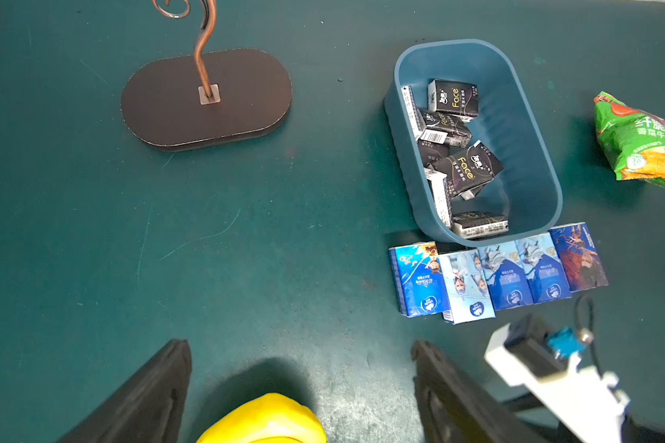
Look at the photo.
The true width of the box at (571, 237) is 2 inches.
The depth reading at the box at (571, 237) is 13 inches.
